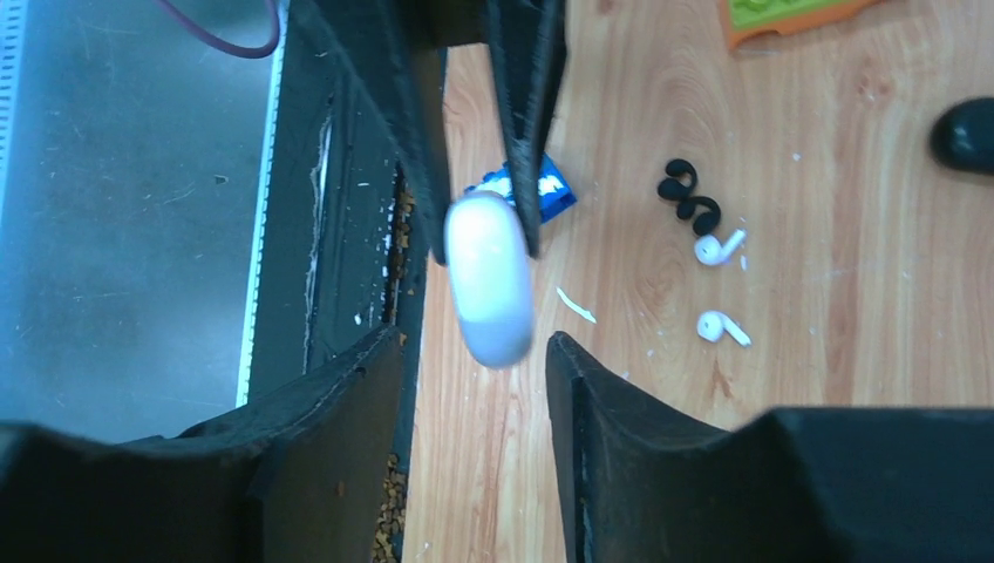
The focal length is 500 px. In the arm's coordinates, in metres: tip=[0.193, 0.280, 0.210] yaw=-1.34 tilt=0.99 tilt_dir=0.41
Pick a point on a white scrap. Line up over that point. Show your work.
White scrap: pixel (581, 311)
Where the gripper would land: (471, 339)
Offset right in the image: about 0.013 m
Offset up in the image: about 0.012 m
Image right, in the arm's axes = (cos(yaw), sin(yaw)) = (cos(-1.34), sin(-1.34)) = (0.229, -0.973)
Image up, in the arm's axes = (-sin(yaw), cos(yaw)) = (0.973, 0.229)
Move = offset right * image right + offset up * image up = 0.013 * (0.229, -0.973) + 0.012 * (0.973, 0.229) = (0.015, -0.010) m
Goal = tip + move = (0.193, 0.280) + (0.015, -0.010) = (0.208, 0.270) m
Length of the move = sqrt(0.015^2 + (-0.010)^2) = 0.018 m
Lined up before moving (within 0.02 m)? 0.018 < 0.02, so yes
